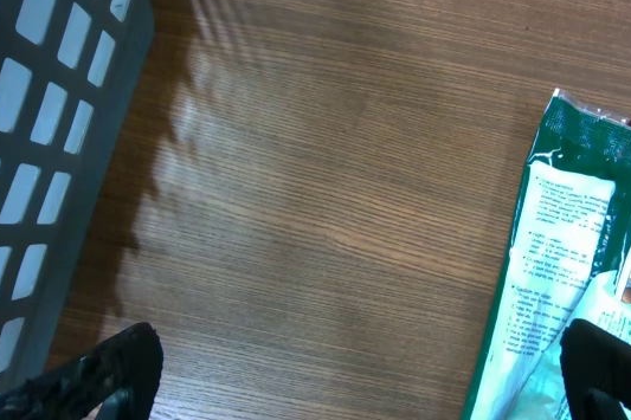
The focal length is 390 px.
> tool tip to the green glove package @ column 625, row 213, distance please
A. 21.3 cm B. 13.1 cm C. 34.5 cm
A
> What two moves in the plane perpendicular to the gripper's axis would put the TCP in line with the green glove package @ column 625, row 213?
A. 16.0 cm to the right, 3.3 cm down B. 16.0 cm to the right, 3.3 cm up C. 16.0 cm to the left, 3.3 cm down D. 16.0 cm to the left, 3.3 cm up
A
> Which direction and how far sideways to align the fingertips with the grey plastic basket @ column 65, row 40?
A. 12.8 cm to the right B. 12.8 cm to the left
B
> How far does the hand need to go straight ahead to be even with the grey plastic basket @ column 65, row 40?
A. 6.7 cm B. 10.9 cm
B
